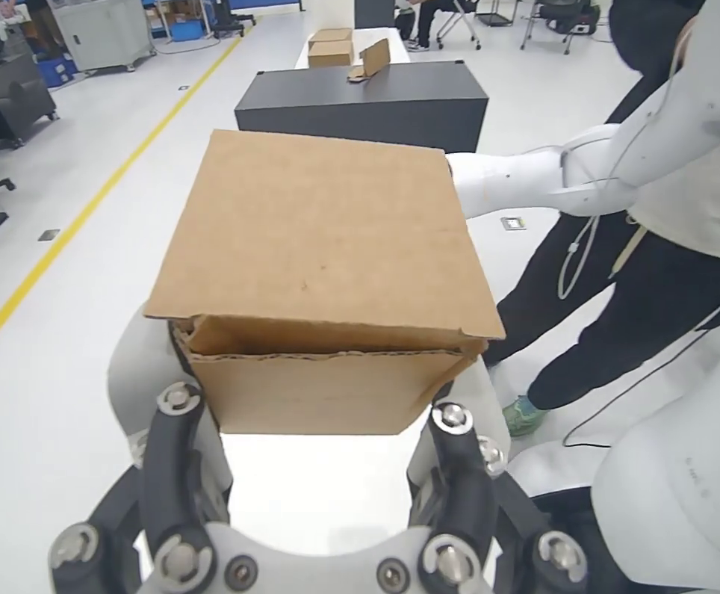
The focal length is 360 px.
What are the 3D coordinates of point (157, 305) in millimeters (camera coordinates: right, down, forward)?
(-44, 2, 73)

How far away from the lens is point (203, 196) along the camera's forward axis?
96 mm

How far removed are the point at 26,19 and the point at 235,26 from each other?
311.8cm

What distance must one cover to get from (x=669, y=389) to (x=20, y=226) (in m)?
3.87

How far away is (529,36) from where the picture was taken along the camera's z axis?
198.60 inches

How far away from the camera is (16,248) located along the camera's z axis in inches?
82.71

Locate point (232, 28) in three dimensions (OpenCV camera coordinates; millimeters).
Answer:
(-2176, -4627, 6086)

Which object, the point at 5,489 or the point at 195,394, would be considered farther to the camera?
the point at 5,489

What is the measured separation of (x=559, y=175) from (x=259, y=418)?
613 millimetres

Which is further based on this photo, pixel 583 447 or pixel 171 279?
pixel 583 447

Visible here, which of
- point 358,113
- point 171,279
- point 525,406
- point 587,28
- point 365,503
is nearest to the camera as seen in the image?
point 171,279

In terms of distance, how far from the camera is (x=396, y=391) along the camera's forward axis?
105 millimetres

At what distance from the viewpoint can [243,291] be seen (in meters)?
0.08

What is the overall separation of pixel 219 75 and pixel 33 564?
5.16 m

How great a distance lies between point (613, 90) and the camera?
3833mm

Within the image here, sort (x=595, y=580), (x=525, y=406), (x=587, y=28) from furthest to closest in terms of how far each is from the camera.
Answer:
(x=587, y=28) → (x=525, y=406) → (x=595, y=580)

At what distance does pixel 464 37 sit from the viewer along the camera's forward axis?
17.260ft

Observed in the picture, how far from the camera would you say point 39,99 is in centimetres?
347.5

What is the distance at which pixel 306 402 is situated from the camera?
0.10 m

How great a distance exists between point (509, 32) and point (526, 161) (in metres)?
6.29

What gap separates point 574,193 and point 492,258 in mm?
1494

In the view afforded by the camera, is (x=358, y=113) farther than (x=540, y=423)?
No

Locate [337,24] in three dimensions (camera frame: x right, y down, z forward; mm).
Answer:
(-135, -1679, 2262)
